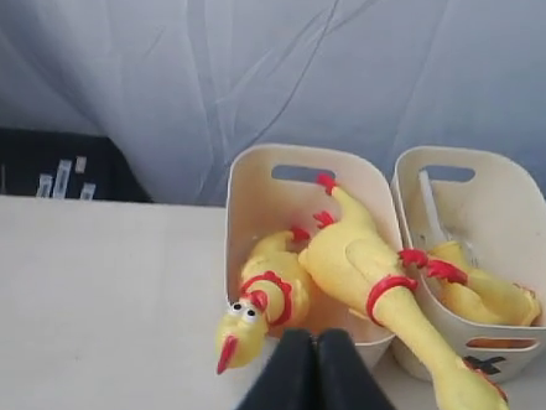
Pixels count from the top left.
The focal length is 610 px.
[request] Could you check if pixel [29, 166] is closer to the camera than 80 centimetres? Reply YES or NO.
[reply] NO.
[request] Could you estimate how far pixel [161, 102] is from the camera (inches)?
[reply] It's about 34.9 inches away.
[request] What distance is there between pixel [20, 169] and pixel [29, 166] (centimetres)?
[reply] Straight line: 1.4 centimetres.
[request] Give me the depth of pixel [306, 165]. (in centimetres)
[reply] 69.9 centimetres, roughly.
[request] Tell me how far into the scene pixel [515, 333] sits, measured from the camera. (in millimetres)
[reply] Approximately 579 millimetres.
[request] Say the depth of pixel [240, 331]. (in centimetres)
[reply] Estimated at 43.0 centimetres.
